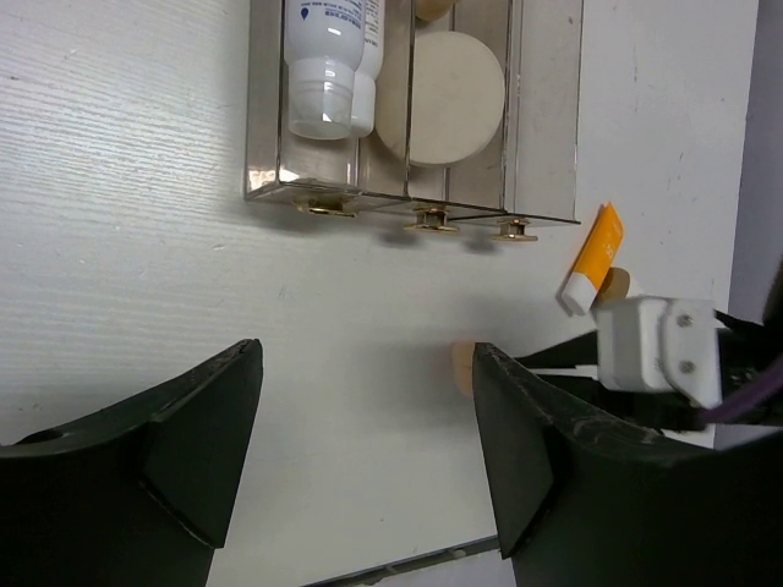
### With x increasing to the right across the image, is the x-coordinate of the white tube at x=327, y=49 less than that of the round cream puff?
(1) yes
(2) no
(1)

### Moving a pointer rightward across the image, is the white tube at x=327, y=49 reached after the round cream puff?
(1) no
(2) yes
(1)

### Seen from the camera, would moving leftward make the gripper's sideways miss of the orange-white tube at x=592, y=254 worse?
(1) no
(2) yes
(2)

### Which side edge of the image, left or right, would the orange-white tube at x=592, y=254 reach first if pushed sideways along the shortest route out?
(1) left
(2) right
(2)

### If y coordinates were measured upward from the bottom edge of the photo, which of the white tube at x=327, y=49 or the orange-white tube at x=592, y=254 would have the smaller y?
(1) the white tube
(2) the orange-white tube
(2)

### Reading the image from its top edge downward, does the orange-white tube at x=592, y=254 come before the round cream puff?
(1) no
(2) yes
(1)

